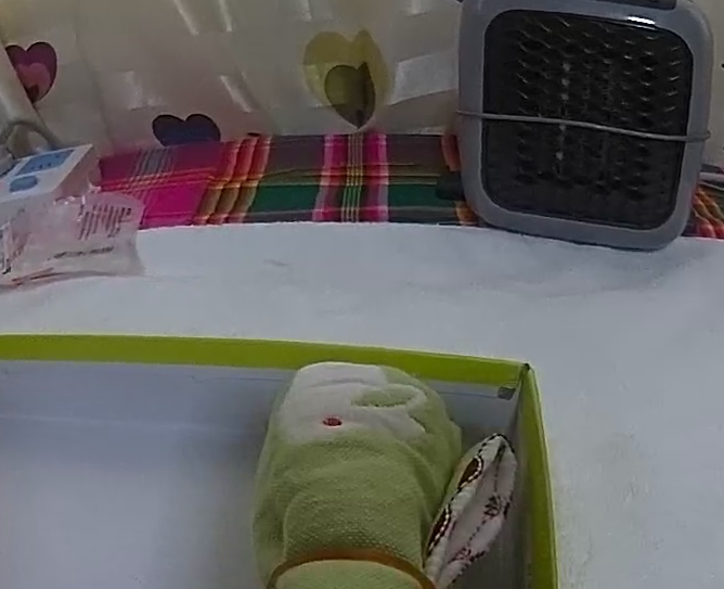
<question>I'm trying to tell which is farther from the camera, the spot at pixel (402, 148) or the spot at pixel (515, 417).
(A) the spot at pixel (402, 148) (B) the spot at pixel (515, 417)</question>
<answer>(A)</answer>
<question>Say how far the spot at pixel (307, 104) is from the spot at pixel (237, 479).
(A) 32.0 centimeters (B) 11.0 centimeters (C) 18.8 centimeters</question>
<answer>(A)</answer>
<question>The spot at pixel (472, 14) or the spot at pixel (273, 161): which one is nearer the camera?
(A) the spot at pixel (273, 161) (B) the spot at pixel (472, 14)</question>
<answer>(B)</answer>
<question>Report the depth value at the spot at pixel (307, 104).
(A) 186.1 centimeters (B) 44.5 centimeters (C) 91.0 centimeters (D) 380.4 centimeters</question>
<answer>(B)</answer>
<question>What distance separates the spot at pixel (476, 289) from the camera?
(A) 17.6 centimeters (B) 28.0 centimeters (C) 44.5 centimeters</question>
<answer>(B)</answer>
